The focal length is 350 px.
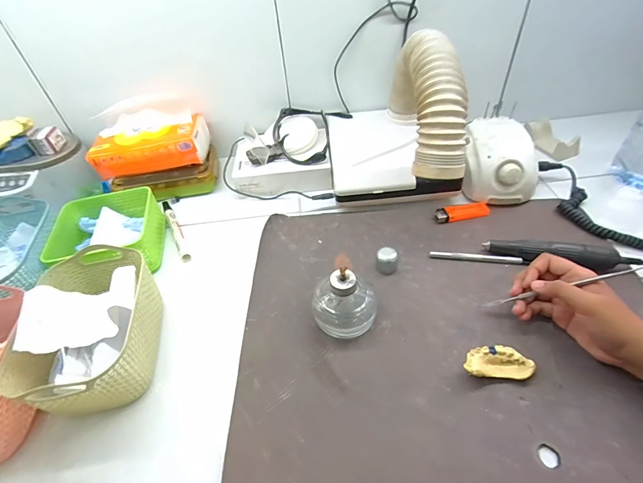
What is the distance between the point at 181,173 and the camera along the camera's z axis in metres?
0.582

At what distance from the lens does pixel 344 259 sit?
0.378 m

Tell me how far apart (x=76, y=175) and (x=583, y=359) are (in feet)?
2.511

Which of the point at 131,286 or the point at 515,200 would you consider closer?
the point at 131,286

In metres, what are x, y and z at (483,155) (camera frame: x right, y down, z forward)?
(0.243, -0.129, 0.524)

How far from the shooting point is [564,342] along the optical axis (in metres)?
0.386

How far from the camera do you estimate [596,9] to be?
59.8 cm

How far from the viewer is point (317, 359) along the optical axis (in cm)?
39.1

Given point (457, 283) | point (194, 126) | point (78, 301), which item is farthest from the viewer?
point (194, 126)

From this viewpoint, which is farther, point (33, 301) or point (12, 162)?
point (12, 162)

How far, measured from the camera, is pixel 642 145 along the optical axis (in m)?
0.506

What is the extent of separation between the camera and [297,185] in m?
0.587

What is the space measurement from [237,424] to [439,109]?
1.307 ft

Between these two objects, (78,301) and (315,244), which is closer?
(78,301)

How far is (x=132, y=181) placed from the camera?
57.0cm

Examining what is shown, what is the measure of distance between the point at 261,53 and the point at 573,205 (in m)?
0.573

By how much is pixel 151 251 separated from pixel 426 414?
1.312 feet

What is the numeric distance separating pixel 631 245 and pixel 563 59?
0.415 metres

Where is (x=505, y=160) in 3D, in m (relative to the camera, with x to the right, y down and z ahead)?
(0.268, -0.118, 0.508)

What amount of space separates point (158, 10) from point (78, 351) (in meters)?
0.598

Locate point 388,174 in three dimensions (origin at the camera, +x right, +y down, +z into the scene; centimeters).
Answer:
(10.0, -9.9, 52.1)

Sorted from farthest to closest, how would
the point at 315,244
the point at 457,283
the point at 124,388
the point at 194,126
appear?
1. the point at 194,126
2. the point at 315,244
3. the point at 457,283
4. the point at 124,388

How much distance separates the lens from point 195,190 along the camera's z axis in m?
0.609
